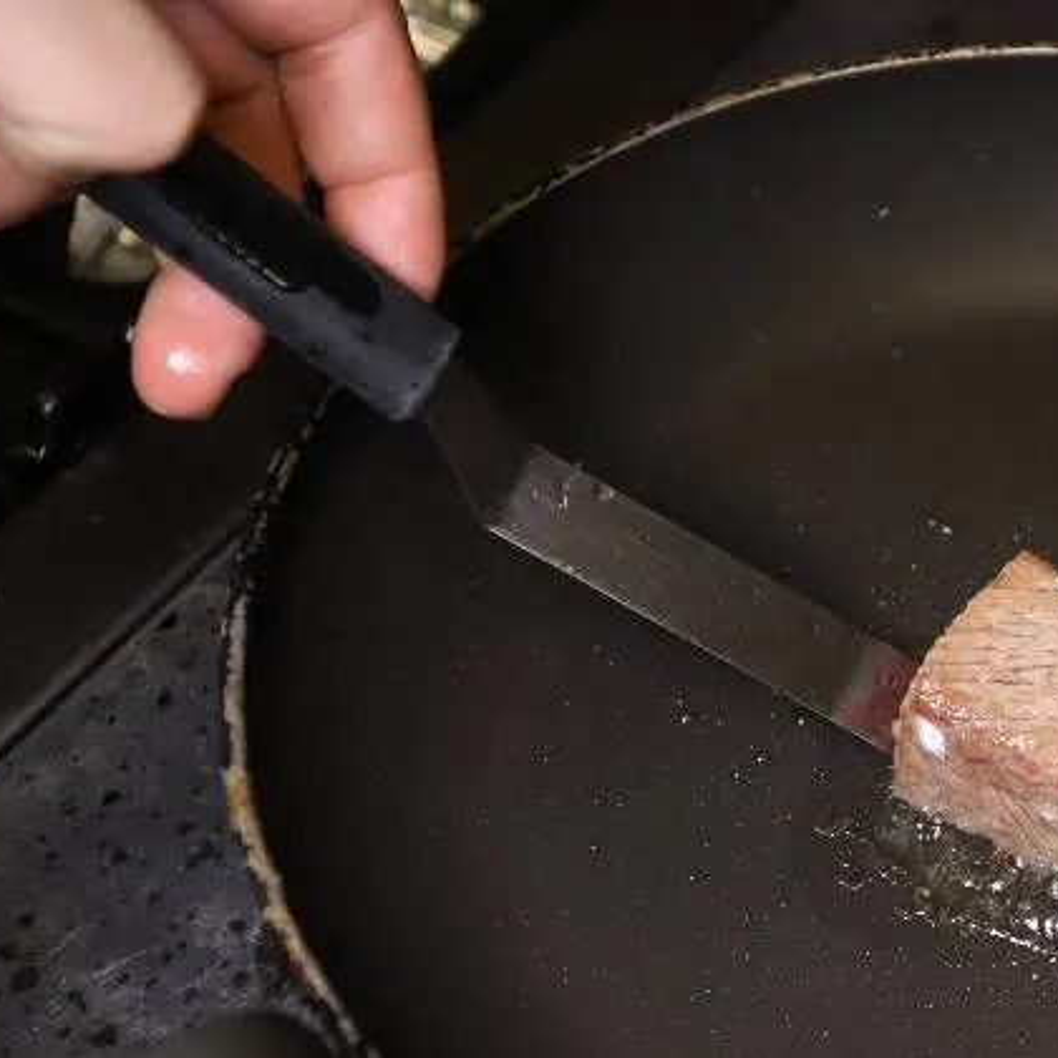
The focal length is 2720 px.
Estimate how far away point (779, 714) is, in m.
0.478
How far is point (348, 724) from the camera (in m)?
0.473
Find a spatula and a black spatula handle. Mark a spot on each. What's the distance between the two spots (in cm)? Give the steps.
Spatula: pixel (487, 439), depth ≈ 46.1 cm
Black spatula handle: pixel (288, 273), depth ≈ 42.4 cm
Difference across the image ≈ 3.7 cm
Depth difference = 46.1 - 42.4 = 3.7 cm
Distance = √(difference across the image² + depth difference²) = √(3.7² + 3.7²) = 5.2 cm
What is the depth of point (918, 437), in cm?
51.4
